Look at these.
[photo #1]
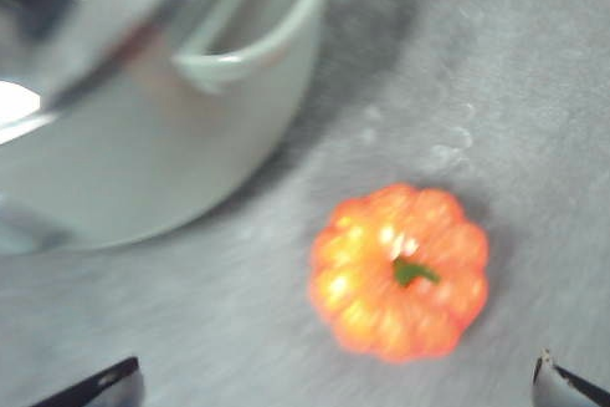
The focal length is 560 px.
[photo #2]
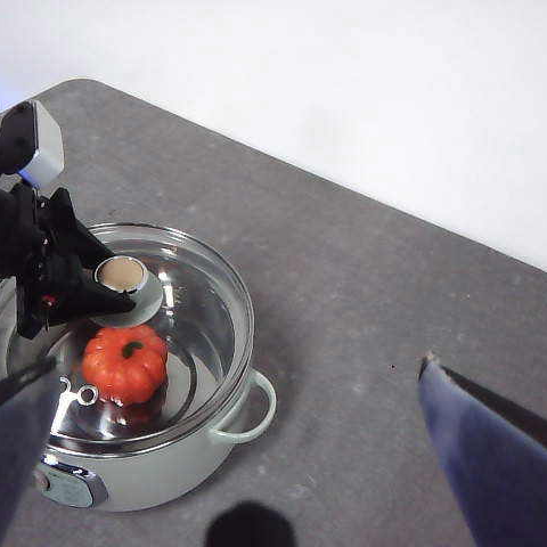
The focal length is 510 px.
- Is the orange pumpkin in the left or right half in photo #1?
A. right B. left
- A. right
